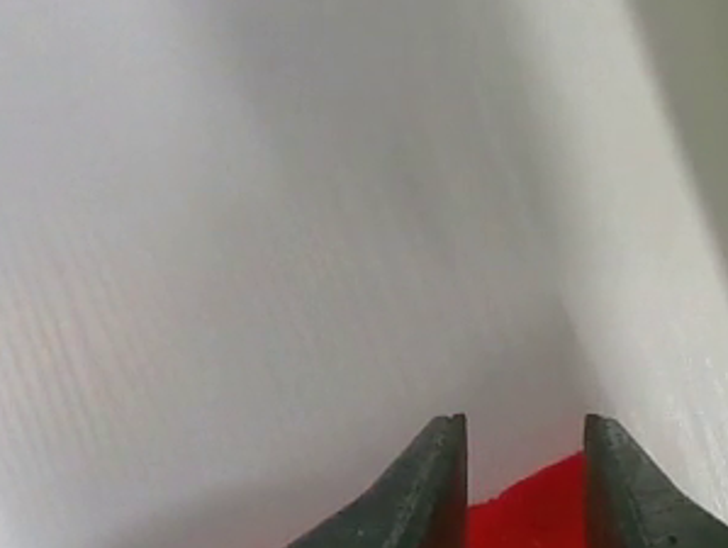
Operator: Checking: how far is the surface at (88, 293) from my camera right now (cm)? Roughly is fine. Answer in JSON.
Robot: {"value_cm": 20}
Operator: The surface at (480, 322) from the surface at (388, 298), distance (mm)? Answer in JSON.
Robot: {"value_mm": 18}
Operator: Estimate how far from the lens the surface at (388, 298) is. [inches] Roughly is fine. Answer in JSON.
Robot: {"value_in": 7}
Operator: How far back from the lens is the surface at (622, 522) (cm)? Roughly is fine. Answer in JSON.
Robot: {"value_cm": 10}
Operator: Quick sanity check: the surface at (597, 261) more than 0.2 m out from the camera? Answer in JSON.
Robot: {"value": false}
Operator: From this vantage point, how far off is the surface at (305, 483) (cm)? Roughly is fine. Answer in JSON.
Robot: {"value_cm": 19}
